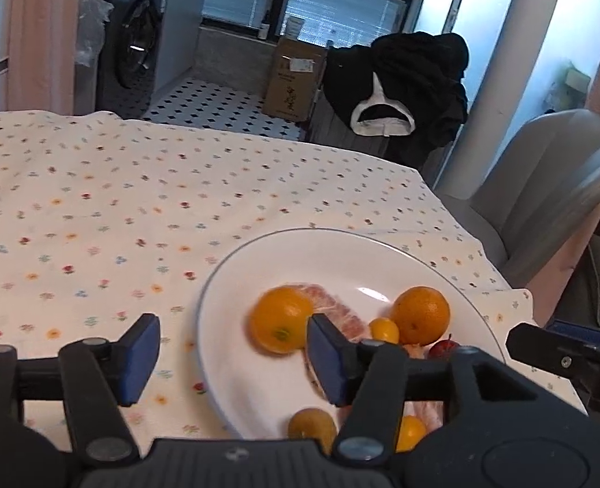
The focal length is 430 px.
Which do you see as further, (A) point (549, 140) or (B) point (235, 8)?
(B) point (235, 8)

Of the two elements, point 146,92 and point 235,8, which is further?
point 235,8

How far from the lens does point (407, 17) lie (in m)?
2.362

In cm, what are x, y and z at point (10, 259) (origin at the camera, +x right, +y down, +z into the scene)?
(-19.7, 1.3, 24.7)

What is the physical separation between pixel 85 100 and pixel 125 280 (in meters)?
1.411

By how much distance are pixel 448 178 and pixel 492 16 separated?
1.934 ft

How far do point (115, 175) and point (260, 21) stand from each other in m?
2.535

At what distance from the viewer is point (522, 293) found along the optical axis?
14.75 inches

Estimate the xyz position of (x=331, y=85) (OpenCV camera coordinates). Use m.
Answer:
(0.095, -0.434, 1.139)

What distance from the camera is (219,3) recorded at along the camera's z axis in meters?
2.452

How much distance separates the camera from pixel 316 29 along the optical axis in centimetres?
252.4

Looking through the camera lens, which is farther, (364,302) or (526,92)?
(526,92)

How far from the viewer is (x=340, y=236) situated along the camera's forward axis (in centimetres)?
32.2

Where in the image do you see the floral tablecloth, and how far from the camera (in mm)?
(9, 228), 264 mm

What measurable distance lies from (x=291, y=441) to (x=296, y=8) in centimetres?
283.4

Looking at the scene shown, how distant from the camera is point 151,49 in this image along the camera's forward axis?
180.0 centimetres

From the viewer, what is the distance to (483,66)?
4.006ft

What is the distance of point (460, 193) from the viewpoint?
130.3 cm
